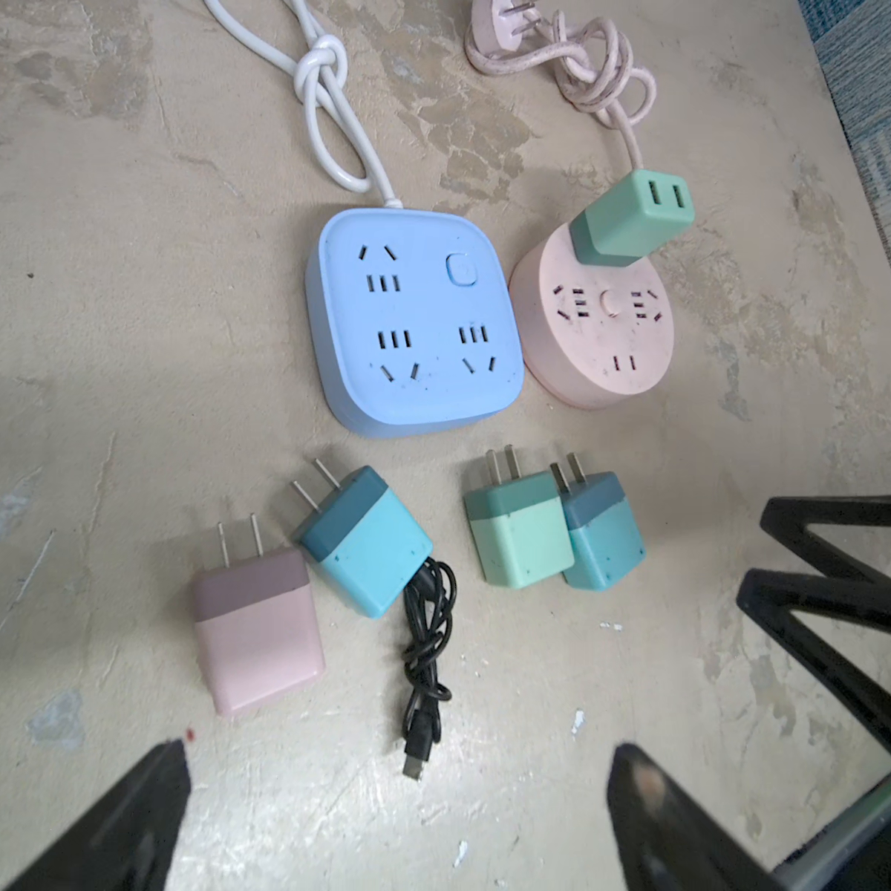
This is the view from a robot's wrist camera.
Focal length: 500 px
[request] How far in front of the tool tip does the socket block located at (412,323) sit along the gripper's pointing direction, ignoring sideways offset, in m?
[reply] 0.161 m.
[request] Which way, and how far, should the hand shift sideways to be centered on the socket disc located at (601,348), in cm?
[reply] 11.4 cm right.
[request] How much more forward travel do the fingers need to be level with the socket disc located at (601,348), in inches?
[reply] 7.9 in.
